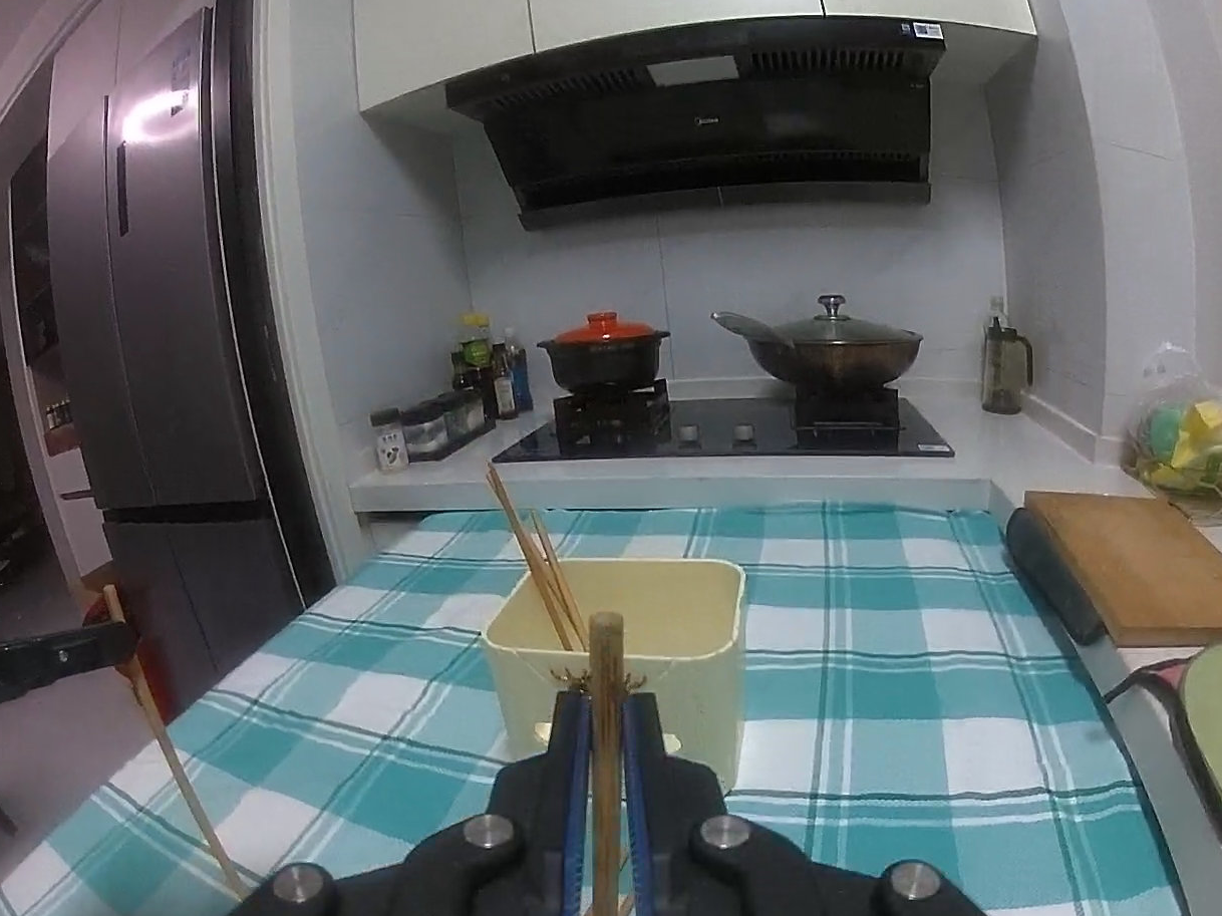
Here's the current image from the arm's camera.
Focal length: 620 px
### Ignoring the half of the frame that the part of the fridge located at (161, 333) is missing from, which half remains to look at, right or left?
left

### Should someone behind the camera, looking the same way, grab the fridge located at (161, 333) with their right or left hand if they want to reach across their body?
right

